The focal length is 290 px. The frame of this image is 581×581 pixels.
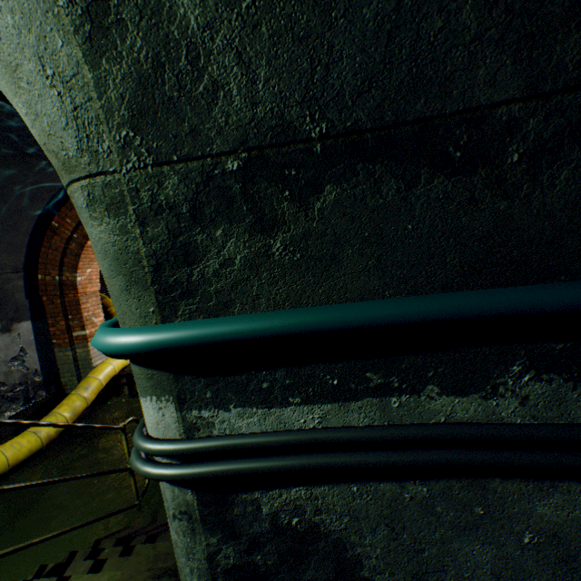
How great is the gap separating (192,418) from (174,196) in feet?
2.95

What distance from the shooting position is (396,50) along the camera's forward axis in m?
0.85

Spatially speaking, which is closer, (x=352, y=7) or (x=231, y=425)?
(x=352, y=7)

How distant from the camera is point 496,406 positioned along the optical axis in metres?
1.09

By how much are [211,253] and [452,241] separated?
0.86m

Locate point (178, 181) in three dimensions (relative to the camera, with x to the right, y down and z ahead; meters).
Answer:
(-0.39, -0.38, 1.02)

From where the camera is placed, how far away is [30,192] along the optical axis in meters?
4.93

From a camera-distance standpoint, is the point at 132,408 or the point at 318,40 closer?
the point at 318,40

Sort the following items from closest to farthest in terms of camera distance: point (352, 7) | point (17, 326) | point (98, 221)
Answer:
1. point (352, 7)
2. point (98, 221)
3. point (17, 326)

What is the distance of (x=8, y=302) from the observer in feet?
17.5

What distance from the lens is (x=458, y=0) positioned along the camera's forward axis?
30.9 inches

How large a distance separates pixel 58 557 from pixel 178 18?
482 cm

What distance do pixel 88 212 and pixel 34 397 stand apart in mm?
6645

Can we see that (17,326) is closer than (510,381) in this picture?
No

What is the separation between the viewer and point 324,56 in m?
0.87

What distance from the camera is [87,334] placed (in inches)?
248

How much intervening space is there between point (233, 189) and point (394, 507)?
144 cm

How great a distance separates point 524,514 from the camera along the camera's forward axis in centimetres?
113

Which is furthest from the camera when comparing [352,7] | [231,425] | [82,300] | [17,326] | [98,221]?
[82,300]

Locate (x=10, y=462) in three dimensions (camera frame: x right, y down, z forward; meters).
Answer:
(-4.08, 2.51, 4.23)

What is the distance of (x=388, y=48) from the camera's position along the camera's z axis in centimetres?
85

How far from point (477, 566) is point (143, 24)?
7.49 feet

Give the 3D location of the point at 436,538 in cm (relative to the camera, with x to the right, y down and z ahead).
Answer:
(61, 104, 122)
